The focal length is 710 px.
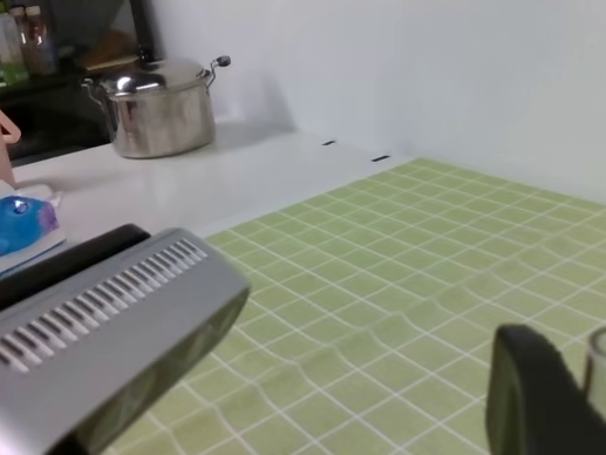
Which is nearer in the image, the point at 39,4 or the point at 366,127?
the point at 366,127

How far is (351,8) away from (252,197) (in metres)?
0.337

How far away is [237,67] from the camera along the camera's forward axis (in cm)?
139.4

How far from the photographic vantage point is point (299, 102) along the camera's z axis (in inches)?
49.96

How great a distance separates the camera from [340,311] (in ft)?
2.204

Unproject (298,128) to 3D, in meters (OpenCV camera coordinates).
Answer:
(-0.009, -0.180, 1.293)

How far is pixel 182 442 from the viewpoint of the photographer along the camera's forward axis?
52.0 cm

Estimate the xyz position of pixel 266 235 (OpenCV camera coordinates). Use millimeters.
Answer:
(-44, 9, 861)

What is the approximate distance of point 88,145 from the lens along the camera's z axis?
162.6 cm

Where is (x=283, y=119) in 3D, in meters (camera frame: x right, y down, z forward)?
(-0.037, -0.202, 1.325)

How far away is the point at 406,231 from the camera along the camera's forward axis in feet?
2.716

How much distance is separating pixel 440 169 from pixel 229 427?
0.589m

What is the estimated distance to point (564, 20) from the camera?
0.809 metres

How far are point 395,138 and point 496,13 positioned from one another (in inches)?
10.70

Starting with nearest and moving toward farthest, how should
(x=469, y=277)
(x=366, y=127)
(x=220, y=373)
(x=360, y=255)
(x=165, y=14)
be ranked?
(x=220, y=373) < (x=469, y=277) < (x=360, y=255) < (x=366, y=127) < (x=165, y=14)

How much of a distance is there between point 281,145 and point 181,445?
0.762m

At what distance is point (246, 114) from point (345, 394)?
37.17 inches

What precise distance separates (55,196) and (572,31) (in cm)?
75.4

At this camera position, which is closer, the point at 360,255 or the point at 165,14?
the point at 360,255

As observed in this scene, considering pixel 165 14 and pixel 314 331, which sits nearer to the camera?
pixel 314 331

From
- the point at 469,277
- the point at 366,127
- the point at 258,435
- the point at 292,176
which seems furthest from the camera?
the point at 366,127

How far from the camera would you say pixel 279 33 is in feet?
4.102

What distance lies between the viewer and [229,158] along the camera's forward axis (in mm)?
1184
